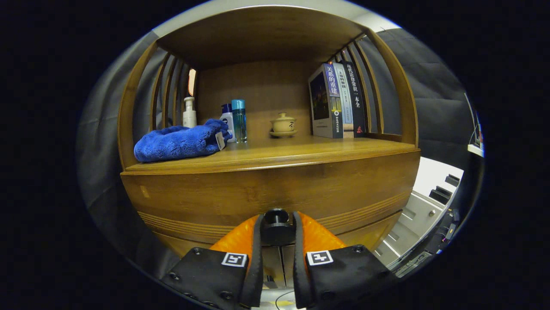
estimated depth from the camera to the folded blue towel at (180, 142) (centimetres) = 18.1
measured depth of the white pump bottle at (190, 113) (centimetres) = 35.8
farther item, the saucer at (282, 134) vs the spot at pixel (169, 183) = saucer at (282, 134)
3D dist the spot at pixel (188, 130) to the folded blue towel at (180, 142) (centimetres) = 2.8
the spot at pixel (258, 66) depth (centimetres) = 43.6
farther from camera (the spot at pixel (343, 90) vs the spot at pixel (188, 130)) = spot at pixel (343, 90)
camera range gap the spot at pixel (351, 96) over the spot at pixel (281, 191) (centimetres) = 15.6
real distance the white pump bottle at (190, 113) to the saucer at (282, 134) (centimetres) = 31.2
